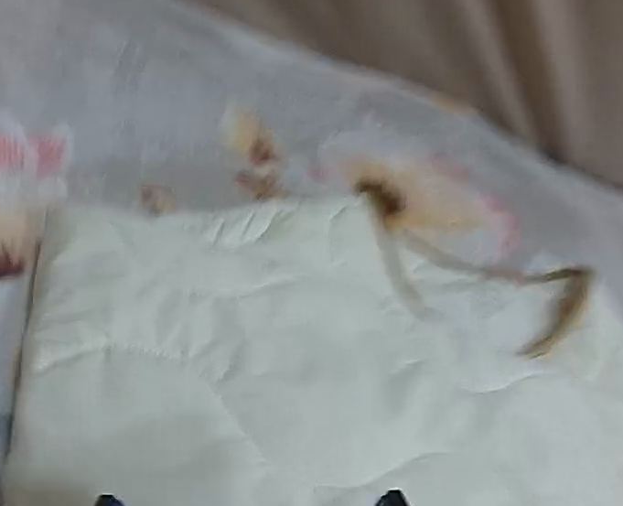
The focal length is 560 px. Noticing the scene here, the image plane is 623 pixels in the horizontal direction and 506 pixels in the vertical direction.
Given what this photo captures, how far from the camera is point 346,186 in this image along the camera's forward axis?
0.39 m

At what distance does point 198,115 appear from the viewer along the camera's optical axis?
39.8cm

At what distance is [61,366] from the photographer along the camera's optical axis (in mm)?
195

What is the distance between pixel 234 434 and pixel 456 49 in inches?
16.66

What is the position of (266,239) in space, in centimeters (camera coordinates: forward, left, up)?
(30.7, 2.4, 0.8)

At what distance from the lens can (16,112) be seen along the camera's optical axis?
31.8 cm

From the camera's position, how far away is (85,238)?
24.7 cm

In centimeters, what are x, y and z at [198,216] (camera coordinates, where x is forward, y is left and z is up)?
(30.8, 6.2, 2.1)

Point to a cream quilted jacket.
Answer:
(305,422)

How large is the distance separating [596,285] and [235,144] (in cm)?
31.0

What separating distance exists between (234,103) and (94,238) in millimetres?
212

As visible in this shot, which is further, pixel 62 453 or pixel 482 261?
pixel 482 261

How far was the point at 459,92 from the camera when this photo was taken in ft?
1.75

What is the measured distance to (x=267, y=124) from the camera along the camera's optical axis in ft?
1.38

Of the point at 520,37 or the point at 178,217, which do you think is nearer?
the point at 178,217

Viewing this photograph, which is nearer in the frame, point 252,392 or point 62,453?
point 62,453

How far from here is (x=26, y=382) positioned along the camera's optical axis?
185mm

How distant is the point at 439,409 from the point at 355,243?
12.4cm
